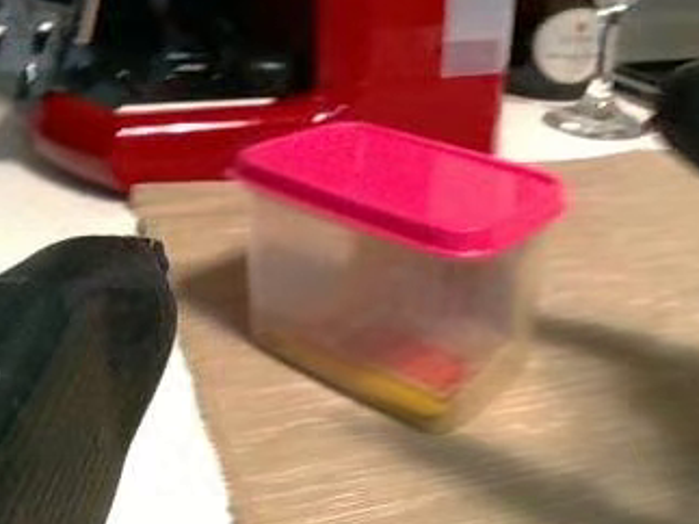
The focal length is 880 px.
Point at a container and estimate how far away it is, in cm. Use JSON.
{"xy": [394, 271], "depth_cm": 25.3}
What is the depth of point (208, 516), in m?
0.224
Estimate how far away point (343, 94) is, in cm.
44.4
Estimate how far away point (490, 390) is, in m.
0.271
